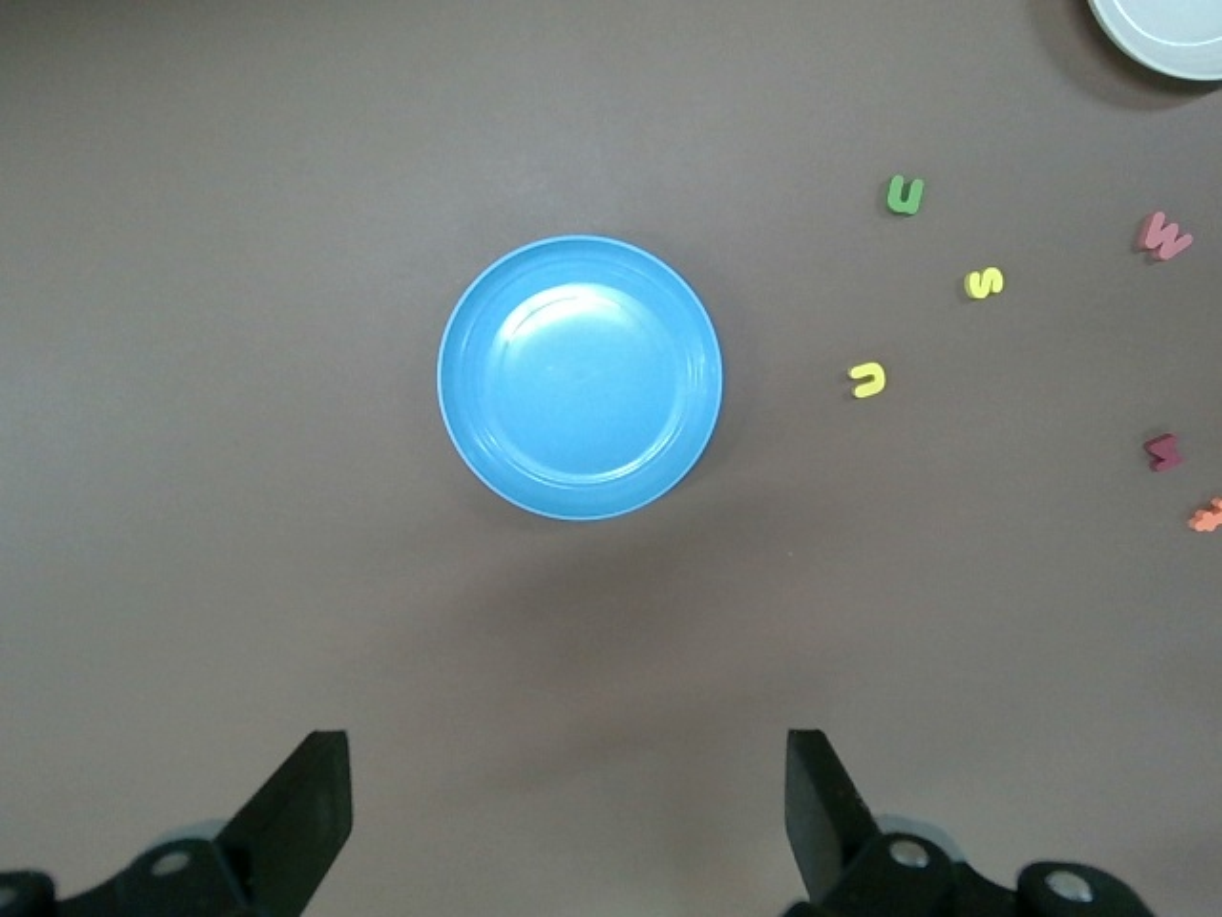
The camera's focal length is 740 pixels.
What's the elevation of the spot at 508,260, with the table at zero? It's 2.2 centimetres up.
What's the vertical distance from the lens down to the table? It's 53.9 centimetres up.
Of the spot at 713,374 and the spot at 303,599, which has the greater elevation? The spot at 713,374 is higher.
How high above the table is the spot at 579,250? Its height is 1.7 centimetres.
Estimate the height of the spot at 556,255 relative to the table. It's 1.5 centimetres up.
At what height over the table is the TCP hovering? The tips are 39.0 centimetres up.
